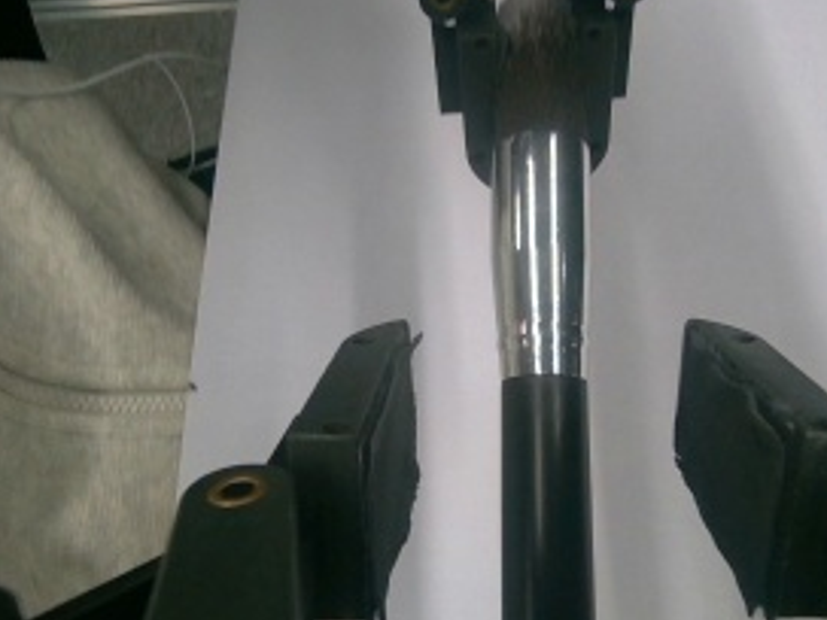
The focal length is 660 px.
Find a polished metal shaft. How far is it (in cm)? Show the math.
Pixel: (539, 156)
Edge pixels: (494, 253), (585, 253)
Span in the image = 585 - 494 = 91 px
Real span ≈ 1.6 cm
Distance from the camera = focal length × real span / span in the image = 660 × 1.6 / 91 = 11.6 cm
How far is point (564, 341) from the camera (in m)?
0.104
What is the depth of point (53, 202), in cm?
26.0
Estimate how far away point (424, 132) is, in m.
0.265
